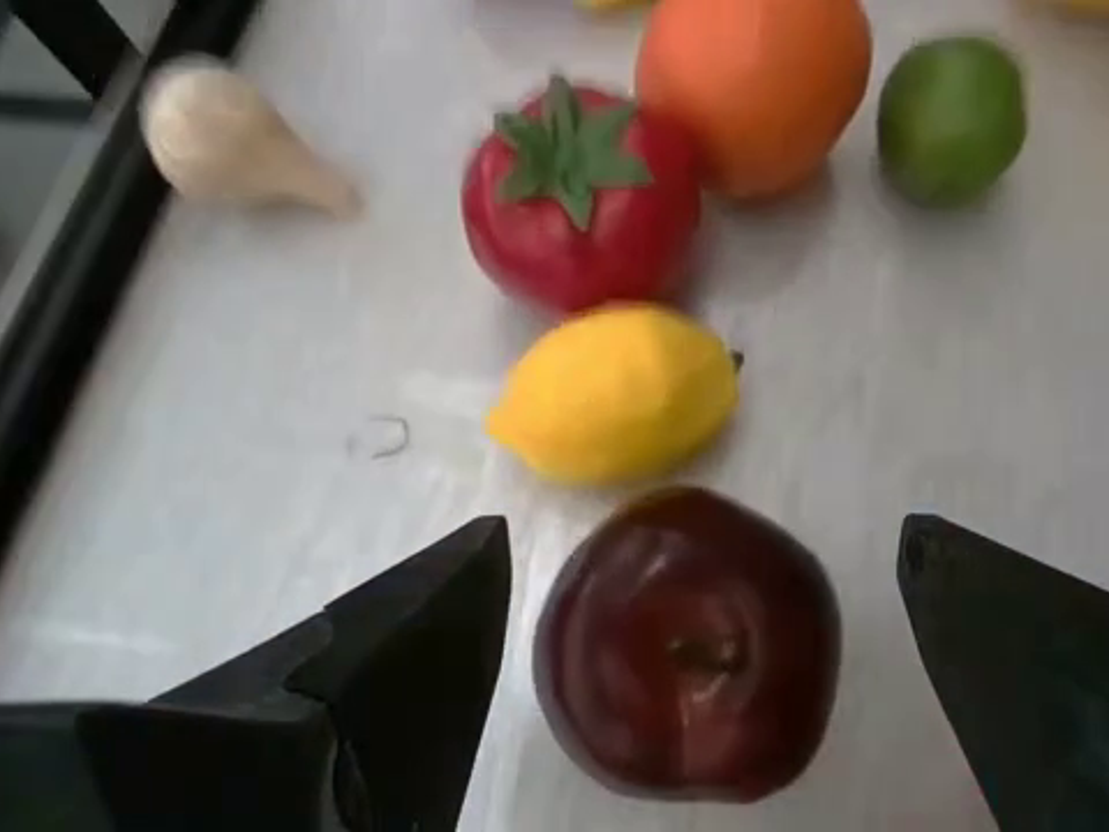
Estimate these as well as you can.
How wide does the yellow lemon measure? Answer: approximately 60 millimetres
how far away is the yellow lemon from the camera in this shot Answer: approximately 196 millimetres
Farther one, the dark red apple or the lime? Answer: the lime
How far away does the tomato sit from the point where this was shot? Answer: approximately 200 millimetres
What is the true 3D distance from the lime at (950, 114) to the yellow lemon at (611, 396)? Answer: approximately 143 millimetres
